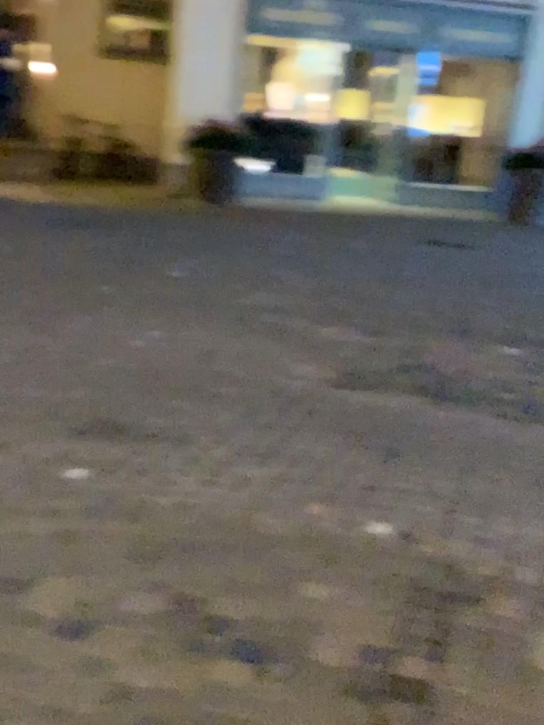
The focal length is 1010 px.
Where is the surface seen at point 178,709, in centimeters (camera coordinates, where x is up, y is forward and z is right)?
(-77, 223, -21)

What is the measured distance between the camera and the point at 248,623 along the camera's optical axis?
8.56 feet

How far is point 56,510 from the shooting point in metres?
3.13

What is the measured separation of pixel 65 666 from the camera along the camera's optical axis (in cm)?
233

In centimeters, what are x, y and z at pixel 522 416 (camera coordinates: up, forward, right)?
(-25, 473, 115)

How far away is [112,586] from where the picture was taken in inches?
107

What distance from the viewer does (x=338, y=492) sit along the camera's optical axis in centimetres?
353

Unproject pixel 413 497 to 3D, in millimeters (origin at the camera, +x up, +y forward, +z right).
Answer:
(-470, 3566, 494)

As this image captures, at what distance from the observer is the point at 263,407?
437 cm

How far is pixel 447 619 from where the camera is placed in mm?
2735

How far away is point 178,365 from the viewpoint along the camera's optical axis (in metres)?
4.87

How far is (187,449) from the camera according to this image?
3.78 metres
